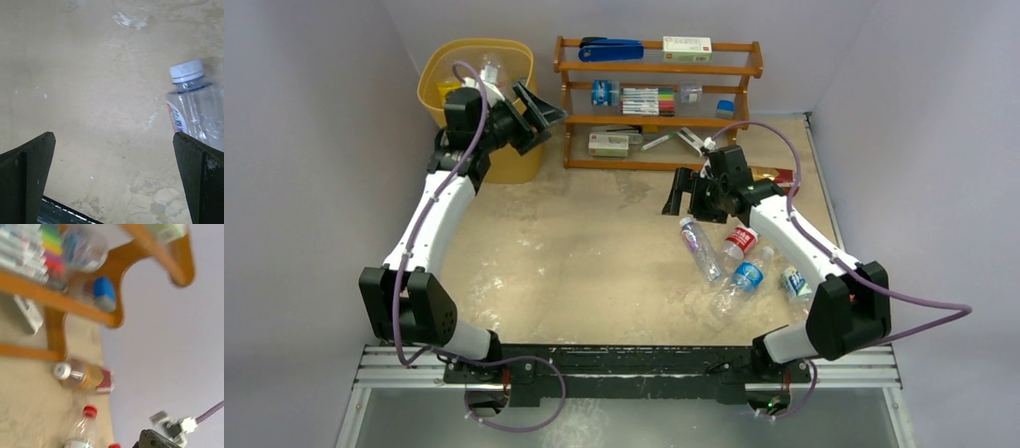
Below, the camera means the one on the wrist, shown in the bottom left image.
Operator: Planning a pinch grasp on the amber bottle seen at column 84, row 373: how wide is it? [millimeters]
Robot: 66 mm
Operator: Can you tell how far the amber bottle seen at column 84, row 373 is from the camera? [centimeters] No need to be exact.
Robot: 69 cm
